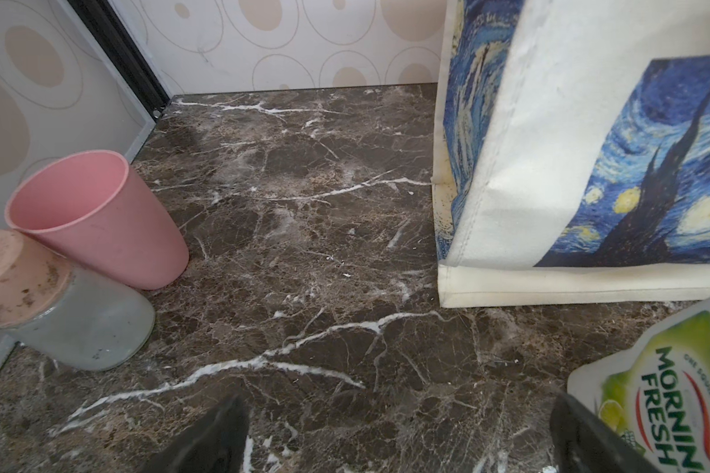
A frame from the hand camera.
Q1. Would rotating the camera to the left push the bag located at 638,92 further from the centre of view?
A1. yes

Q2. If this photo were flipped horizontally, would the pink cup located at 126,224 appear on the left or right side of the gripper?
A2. right

